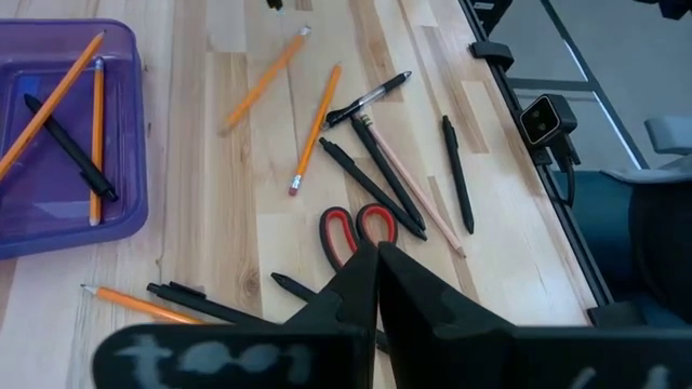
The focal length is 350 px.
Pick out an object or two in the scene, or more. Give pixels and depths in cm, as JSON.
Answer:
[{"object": "black pen", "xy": [67, 146], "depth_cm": 29.3}, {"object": "scissors", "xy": [357, 229], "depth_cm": 32.2}]

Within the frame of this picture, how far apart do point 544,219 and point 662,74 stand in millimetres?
2581

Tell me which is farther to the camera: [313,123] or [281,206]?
[313,123]

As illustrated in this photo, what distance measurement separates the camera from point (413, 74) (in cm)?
43.8

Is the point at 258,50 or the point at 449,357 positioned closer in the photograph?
the point at 449,357

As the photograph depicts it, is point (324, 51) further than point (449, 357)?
Yes

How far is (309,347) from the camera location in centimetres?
3.5

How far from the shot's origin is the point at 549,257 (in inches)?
14.05

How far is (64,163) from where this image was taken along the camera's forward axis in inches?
11.65

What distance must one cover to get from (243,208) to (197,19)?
0.249 meters

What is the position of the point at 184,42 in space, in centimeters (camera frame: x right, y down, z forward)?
(-18.2, -17.2, 38.5)

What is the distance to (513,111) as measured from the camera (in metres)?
0.443

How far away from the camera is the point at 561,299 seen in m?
0.338

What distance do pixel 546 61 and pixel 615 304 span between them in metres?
2.029

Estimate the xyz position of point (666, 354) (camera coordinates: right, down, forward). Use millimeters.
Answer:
(33, 16, 36)

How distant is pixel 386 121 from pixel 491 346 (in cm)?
36.8

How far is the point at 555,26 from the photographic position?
2.142 m

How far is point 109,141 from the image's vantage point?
0.313m
